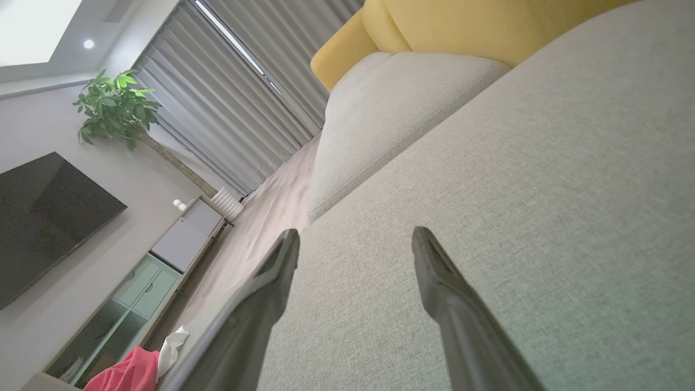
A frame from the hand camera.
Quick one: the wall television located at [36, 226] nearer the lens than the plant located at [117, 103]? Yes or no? yes
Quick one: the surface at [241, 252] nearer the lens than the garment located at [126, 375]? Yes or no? no
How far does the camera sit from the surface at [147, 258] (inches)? 83.9 in
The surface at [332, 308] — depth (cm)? 26.2 cm
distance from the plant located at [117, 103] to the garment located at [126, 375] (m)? 3.252 m
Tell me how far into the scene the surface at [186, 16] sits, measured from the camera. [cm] 323.6 cm
